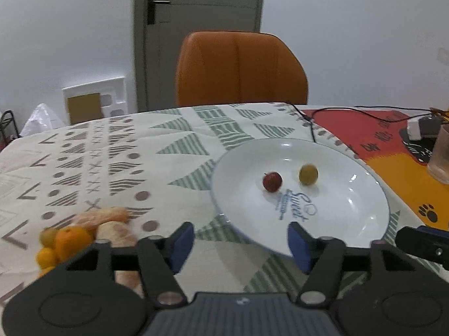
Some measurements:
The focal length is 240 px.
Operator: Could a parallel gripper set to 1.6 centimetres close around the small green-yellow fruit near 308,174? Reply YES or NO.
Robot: NO.
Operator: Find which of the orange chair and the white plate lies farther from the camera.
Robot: The orange chair lies farther out.
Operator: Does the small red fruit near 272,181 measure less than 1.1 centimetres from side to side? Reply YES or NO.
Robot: NO.
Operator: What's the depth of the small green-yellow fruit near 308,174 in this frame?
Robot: About 30.1 centimetres.
